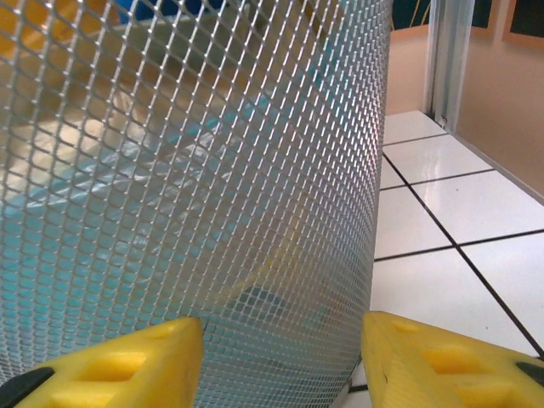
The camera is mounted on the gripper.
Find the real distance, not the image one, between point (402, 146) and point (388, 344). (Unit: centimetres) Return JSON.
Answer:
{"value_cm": 40.2}
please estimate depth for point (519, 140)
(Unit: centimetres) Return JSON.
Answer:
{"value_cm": 39.2}
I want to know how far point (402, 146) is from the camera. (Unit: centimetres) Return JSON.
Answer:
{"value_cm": 43.2}
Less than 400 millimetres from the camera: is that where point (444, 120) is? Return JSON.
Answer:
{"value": false}
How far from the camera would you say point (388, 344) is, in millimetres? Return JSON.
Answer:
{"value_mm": 72}
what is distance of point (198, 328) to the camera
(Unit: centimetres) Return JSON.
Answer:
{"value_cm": 9.2}
